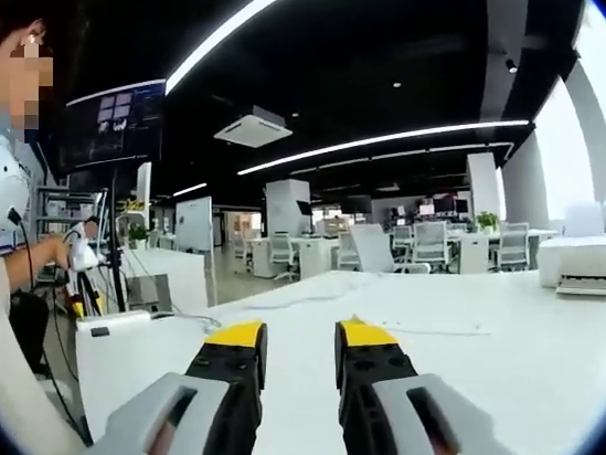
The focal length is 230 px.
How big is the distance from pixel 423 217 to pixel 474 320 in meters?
5.061

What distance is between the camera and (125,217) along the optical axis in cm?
271.4

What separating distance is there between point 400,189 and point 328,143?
2.064 m

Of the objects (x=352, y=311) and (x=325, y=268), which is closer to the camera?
(x=352, y=311)

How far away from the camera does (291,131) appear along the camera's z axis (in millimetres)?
3501

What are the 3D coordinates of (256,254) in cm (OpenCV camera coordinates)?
(-91.2, 53.7, 450.8)

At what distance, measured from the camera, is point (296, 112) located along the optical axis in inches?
122.07

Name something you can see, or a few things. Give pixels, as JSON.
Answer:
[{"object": "white printer", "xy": [592, 263]}]

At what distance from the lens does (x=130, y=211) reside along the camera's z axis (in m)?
2.661

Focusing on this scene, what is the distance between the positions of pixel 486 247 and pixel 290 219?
379.7cm

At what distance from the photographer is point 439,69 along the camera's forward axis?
1929 millimetres

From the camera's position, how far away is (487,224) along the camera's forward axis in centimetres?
259.6

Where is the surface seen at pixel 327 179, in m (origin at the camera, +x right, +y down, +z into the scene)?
(0.568, -1.119, 5.331)

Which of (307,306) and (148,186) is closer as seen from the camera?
(307,306)

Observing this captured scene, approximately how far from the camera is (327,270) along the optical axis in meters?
3.919

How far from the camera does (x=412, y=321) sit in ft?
1.611

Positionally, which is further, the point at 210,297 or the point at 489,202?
the point at 489,202

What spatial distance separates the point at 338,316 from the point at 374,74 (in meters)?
2.787
